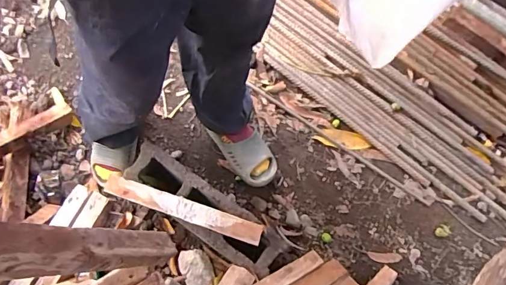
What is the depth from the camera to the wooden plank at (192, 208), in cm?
88.4
